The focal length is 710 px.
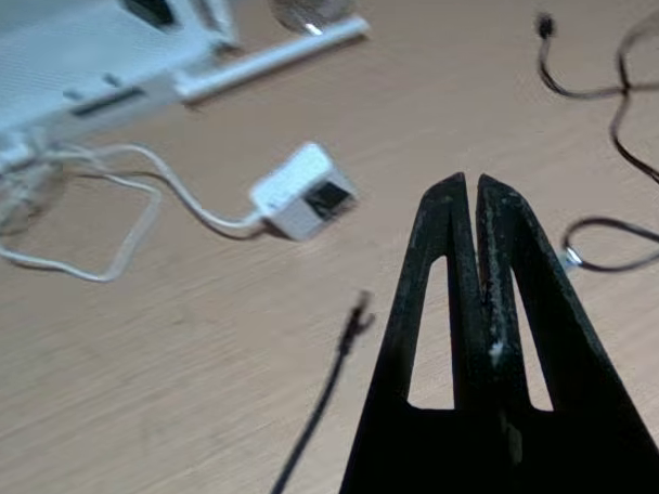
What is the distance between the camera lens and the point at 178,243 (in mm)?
540

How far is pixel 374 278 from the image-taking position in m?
0.492

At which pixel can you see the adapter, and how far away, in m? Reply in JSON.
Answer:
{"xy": [301, 191], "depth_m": 0.488}

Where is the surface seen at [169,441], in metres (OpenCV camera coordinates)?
(-0.095, 0.118, 0.442)

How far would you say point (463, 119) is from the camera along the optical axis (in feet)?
1.929

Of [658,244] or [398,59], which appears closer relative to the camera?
[658,244]

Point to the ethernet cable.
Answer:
[357,325]

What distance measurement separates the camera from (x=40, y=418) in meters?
0.466

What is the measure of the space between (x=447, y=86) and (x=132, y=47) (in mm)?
279

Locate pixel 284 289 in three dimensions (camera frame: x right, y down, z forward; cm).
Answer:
(-3.0, 3.0, 50.0)

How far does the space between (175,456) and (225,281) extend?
12.8cm

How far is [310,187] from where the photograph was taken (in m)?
0.491

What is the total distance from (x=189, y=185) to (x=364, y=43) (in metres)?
0.224

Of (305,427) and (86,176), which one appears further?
(86,176)

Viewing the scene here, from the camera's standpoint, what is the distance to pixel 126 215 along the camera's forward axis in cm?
56.6

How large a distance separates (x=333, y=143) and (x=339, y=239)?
106 mm

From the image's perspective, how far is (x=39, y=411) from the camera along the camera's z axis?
471 mm

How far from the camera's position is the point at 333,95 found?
0.627m
